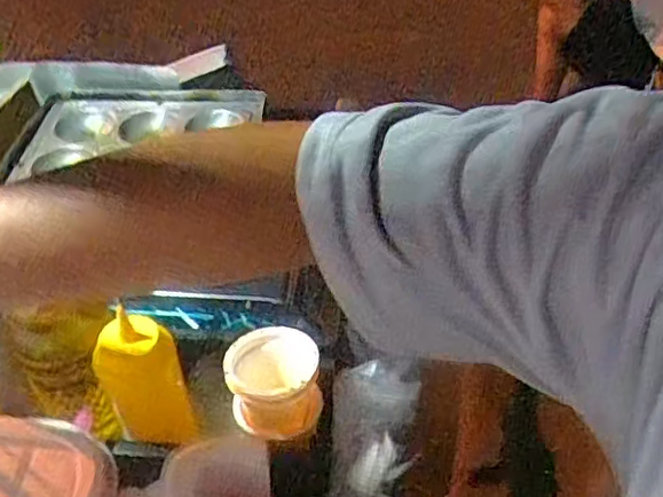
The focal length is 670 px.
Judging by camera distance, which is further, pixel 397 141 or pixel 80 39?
pixel 80 39

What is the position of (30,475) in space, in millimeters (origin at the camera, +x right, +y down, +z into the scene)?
(-203, 153, 465)

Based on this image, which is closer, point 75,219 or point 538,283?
point 538,283

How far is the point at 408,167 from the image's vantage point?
0.309 m

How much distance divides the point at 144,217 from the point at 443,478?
34.4 centimetres

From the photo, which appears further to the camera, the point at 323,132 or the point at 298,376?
the point at 298,376

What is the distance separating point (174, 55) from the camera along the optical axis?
0.957m

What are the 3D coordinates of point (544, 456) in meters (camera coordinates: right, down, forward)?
(0.174, 0.170, 0.540)

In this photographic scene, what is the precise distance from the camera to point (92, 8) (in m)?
0.920

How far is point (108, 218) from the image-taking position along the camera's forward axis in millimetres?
338

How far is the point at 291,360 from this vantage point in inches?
21.33

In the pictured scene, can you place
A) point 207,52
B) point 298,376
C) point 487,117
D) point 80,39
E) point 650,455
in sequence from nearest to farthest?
point 650,455, point 487,117, point 298,376, point 207,52, point 80,39

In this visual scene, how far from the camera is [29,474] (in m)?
0.466

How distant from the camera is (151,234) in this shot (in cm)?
34.9

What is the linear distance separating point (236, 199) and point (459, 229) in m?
0.115

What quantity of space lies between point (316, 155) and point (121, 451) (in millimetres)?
315

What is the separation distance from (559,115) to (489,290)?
83mm

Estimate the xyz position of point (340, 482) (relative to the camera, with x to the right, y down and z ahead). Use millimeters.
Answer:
(8, 191, 550)

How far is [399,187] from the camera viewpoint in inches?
12.09

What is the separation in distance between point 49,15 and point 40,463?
0.718m

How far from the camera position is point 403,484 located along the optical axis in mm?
549

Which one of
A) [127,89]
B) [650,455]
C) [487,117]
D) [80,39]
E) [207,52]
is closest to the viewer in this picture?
[650,455]
